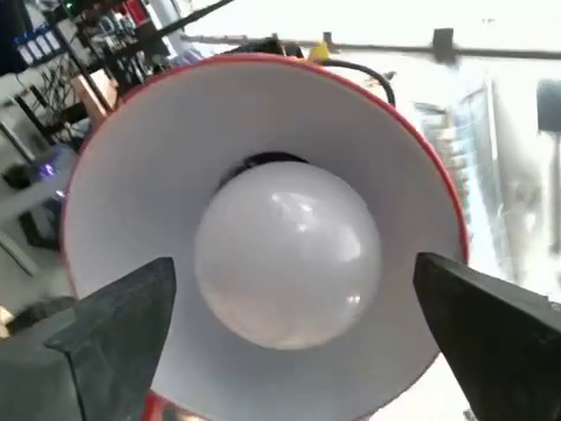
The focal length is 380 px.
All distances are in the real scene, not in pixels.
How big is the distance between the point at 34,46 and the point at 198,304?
5.875ft

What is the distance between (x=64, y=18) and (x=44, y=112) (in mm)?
1238

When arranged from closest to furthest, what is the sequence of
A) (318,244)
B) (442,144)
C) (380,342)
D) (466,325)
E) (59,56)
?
(466,325) < (318,244) < (380,342) < (59,56) < (442,144)

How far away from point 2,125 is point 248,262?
9.001 feet

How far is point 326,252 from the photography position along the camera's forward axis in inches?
4.28

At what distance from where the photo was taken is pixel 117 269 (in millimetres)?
129

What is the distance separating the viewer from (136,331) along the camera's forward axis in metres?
0.081

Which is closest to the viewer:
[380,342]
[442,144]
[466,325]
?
[466,325]

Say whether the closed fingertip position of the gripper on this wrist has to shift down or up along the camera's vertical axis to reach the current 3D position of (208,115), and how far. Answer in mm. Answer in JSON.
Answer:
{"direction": "up", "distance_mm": 48}

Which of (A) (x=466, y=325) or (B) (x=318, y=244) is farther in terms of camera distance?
(B) (x=318, y=244)

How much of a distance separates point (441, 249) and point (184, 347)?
0.094m

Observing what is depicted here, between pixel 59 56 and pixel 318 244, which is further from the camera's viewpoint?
pixel 59 56

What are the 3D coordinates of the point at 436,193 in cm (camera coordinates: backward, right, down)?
(-10.8, 4.3, -0.5)

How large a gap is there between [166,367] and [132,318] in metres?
0.063

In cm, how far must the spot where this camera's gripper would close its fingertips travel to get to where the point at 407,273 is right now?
4.1

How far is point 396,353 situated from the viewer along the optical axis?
128 millimetres

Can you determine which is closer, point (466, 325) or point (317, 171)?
point (466, 325)

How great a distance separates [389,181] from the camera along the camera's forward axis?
4.61 inches

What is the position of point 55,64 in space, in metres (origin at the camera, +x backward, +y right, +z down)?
(-1.539, -0.952, -0.616)

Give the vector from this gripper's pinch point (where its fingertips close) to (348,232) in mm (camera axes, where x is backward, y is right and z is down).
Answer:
(-2, 16, -12)

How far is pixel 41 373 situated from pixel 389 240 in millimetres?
103

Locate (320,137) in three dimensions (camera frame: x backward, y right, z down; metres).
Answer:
(-0.119, 0.012, -0.023)

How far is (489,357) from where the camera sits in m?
0.081

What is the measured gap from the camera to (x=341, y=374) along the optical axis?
135 mm

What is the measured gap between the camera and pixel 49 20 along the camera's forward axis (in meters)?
1.484

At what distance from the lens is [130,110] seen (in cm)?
10.5

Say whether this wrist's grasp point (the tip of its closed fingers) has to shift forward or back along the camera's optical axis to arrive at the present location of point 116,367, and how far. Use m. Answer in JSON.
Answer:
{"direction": "back", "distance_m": 0.037}
